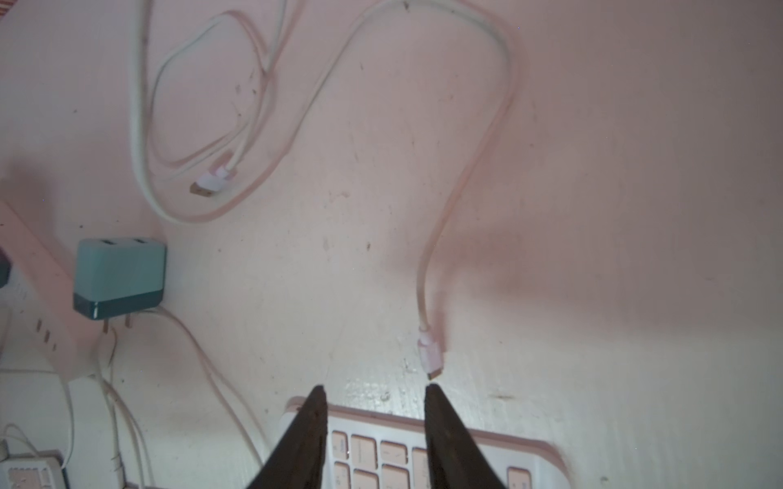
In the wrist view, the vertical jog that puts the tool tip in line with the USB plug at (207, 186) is 3.9 cm up.
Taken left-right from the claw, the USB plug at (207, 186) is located 11.3 cm to the left.
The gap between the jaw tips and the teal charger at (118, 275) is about 19.2 cm.
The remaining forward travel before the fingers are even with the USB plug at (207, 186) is 11.1 cm.
